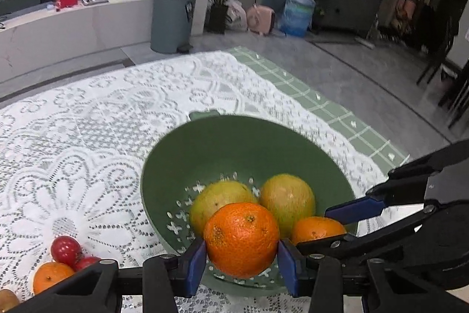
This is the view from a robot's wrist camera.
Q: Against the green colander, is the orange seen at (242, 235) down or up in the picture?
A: down
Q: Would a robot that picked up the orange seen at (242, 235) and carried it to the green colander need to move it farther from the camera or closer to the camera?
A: farther
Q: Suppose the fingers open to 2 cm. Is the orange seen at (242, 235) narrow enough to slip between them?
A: no
